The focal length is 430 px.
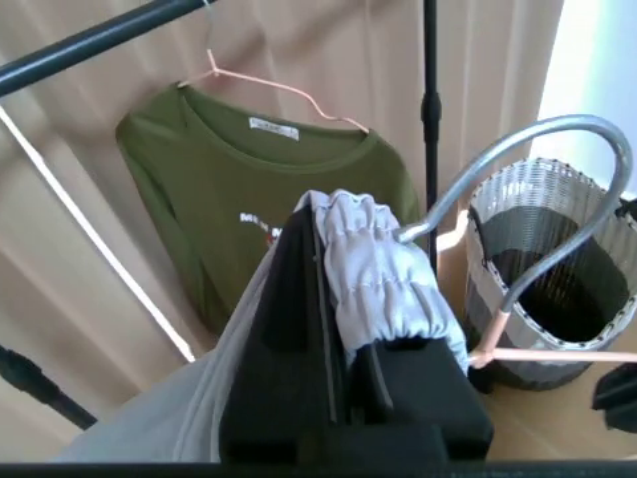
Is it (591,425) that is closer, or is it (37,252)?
(37,252)

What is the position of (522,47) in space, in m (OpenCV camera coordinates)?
(0.574, -0.544, 1.246)

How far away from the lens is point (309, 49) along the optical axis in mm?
781

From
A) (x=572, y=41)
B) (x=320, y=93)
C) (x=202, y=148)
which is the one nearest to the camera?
(x=202, y=148)

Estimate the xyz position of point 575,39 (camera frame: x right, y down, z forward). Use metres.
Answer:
(0.723, -0.565, 1.248)

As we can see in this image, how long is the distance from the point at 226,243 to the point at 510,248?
35.94 inches

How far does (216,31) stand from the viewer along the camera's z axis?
0.638 m

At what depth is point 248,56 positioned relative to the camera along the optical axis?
0.691 m

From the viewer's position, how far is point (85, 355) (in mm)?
804

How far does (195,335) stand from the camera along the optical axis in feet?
3.038

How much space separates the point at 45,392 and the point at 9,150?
315 mm

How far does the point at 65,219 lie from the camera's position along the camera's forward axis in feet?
2.030

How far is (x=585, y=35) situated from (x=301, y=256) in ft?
4.777

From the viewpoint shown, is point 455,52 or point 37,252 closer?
point 37,252

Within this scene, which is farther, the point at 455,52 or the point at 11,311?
the point at 455,52

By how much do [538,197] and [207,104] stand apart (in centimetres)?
98.6

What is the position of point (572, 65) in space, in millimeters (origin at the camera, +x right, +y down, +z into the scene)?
(741, -508, 1294)

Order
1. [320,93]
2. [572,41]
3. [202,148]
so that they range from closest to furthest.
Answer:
[202,148] < [320,93] < [572,41]

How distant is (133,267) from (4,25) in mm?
390

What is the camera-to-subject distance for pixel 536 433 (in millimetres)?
1025

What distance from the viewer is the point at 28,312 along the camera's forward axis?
2.236 feet

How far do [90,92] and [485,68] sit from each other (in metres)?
1.006

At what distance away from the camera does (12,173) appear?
1.802ft
